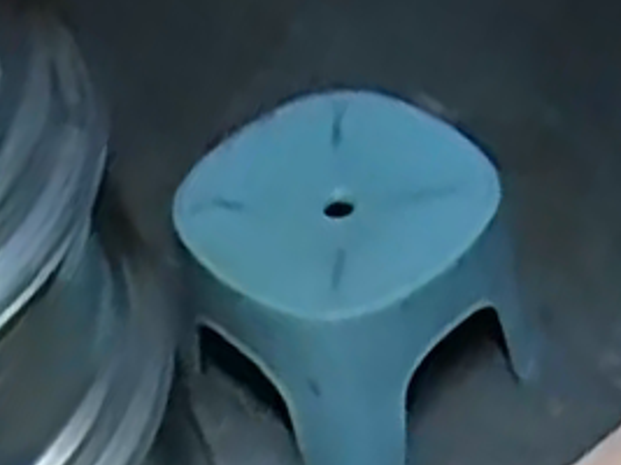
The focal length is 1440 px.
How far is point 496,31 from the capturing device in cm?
126.3

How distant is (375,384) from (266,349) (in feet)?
0.263

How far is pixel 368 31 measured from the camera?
1.307 m

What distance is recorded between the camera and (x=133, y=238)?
1.253 meters

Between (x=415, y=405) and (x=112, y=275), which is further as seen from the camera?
(x=415, y=405)

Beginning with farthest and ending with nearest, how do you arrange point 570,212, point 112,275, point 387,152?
point 570,212 > point 387,152 > point 112,275

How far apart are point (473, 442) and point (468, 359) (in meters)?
0.065

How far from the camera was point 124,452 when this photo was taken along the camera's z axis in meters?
0.931

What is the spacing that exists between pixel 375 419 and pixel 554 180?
1.095ft

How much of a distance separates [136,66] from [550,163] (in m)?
0.369

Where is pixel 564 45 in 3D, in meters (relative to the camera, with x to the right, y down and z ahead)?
(0.227, -0.169, 1.280)

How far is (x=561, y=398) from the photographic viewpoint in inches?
41.89

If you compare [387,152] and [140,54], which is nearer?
[387,152]

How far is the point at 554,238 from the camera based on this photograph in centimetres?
123.6

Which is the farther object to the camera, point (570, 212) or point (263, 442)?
point (570, 212)

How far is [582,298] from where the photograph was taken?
47.64 inches

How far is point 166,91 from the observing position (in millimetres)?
1240

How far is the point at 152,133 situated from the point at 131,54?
0.255ft

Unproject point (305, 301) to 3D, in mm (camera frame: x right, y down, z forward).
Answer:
(-3, 47, 992)

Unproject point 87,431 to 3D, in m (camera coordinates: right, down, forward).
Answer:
(-0.136, 0.122, 0.910)

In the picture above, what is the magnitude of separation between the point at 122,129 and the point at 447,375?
14.12 inches

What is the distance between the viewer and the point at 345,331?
97.9 cm

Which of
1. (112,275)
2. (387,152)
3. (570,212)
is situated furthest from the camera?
(570,212)
